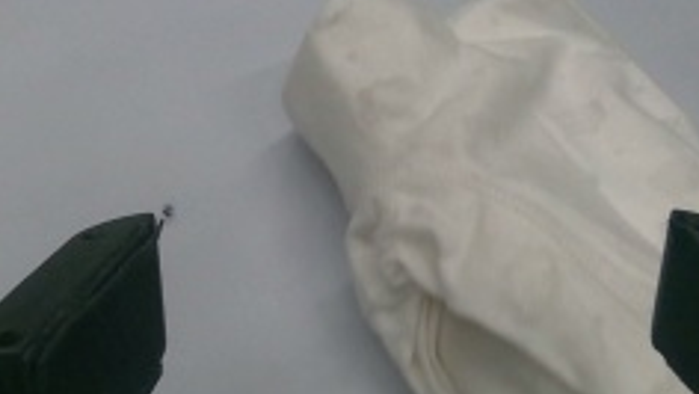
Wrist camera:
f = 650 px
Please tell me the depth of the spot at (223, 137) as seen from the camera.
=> The spot at (223, 137) sits about 23.4 cm away.
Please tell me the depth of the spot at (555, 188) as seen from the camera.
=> The spot at (555, 188) sits about 17.0 cm away.
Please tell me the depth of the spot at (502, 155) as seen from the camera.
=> The spot at (502, 155) sits about 17.6 cm away.
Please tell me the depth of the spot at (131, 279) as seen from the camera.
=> The spot at (131, 279) sits about 8.4 cm away.
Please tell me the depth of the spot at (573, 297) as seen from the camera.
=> The spot at (573, 297) sits about 14.7 cm away.
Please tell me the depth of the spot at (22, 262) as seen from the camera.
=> The spot at (22, 262) sits about 19.6 cm away.
